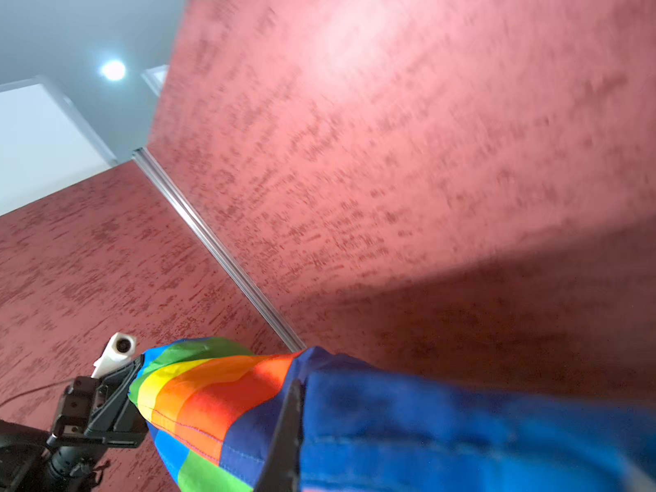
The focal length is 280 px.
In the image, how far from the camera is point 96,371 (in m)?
0.358

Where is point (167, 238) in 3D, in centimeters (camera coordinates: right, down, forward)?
(-47.1, -2.3, 76.4)

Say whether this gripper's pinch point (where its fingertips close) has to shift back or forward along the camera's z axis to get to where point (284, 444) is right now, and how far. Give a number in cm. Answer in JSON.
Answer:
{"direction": "back", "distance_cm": 2.9}

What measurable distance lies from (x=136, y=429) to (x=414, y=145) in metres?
0.520

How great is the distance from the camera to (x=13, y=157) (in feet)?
1.920

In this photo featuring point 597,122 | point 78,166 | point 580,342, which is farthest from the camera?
point 78,166

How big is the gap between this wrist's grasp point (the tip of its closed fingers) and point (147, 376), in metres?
0.299

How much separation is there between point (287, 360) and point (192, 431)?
0.277 ft

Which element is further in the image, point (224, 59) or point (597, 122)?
point (224, 59)

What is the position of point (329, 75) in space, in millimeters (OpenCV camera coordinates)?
(1, -243, 416)

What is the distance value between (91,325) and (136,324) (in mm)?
93

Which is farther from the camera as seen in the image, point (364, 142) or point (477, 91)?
point (364, 142)

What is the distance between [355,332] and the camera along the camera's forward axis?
784 millimetres

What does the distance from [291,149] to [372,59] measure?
0.203m

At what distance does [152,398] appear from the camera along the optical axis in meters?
0.265

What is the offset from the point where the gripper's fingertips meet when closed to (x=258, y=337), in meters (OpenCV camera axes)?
(-0.216, 0.226, 0.785)

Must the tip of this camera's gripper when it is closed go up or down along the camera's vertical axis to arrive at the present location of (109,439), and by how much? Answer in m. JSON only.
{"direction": "down", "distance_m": 0.168}

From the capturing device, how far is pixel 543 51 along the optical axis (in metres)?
0.319

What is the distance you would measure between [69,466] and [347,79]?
23.35 inches

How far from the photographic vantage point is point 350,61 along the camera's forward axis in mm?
394

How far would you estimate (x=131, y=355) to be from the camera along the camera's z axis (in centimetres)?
39.6

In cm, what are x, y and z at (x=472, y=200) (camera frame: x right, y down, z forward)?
(21.5, -6.5, 43.9)

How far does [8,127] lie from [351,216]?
85.2 centimetres

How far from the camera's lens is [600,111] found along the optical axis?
0.330 m

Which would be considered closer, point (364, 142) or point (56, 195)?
point (364, 142)

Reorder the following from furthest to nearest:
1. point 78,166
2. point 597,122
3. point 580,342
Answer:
1. point 78,166
2. point 580,342
3. point 597,122

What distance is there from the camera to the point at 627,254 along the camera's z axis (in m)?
0.401
